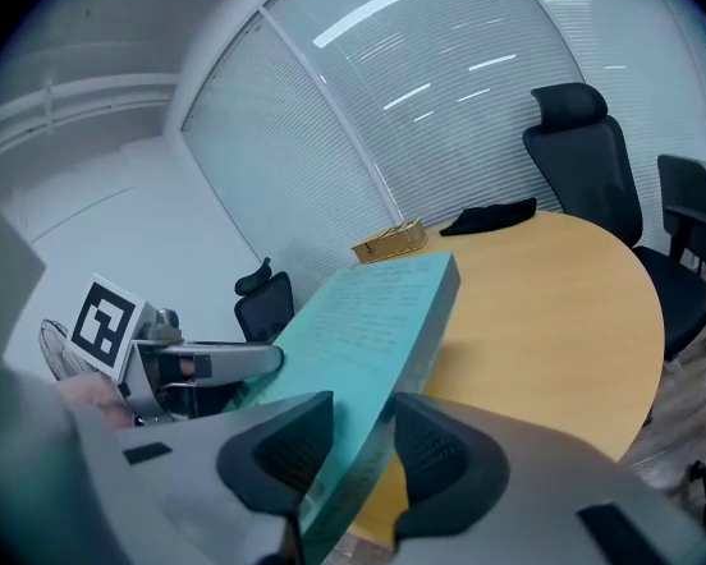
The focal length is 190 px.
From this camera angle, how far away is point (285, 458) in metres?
0.062

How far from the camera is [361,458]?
0.259 ft

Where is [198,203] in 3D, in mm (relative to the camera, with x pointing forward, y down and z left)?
(1160, -574, 1111)

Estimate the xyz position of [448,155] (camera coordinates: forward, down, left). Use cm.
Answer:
(68.0, -54.2, -38.9)

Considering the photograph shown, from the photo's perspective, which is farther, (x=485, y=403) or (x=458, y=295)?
(x=458, y=295)

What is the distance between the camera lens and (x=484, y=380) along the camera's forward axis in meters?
0.182

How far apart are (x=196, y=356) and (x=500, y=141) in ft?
3.429

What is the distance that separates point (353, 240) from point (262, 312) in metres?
0.702

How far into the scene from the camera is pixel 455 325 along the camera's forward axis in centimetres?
28.2

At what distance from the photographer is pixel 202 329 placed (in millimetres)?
1090

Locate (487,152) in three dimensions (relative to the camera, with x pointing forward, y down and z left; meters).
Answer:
(0.606, -0.543, -0.538)

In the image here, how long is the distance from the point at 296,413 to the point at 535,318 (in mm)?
306

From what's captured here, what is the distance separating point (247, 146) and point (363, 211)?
0.820 metres

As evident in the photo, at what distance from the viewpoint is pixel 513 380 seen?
16.0cm

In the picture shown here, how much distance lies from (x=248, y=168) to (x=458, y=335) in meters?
1.362

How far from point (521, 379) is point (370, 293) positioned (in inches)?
7.77

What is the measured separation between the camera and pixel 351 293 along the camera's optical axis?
0.173 metres

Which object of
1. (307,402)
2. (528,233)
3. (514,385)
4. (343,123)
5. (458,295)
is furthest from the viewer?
(343,123)

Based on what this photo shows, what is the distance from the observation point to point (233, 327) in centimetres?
123.1

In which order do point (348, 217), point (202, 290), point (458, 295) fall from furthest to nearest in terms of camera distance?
point (202, 290), point (348, 217), point (458, 295)

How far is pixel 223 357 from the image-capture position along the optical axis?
13.7 cm

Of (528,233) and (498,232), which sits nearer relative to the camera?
(528,233)

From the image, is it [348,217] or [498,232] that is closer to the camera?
[498,232]
